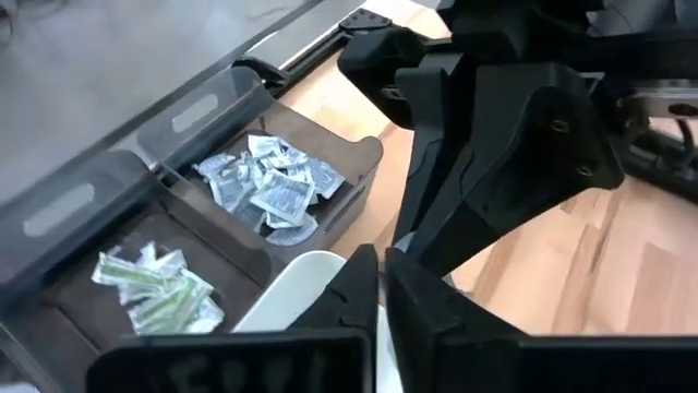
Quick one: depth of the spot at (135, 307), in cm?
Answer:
29.3 cm
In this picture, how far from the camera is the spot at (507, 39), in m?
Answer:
0.118 m
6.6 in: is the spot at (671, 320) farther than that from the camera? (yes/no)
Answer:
yes
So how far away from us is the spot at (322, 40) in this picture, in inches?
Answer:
20.1 in
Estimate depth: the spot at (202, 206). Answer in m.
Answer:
0.291 m
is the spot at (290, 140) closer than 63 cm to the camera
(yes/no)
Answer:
yes
